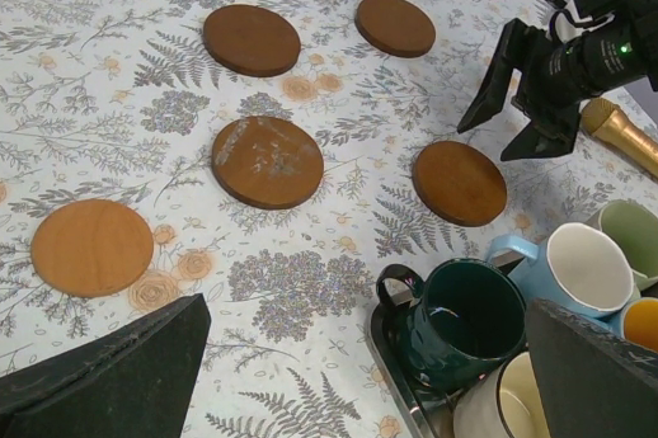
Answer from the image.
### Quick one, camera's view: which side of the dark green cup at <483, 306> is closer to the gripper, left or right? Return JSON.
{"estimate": "left"}

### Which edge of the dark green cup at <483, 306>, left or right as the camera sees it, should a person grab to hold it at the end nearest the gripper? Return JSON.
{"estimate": "left"}

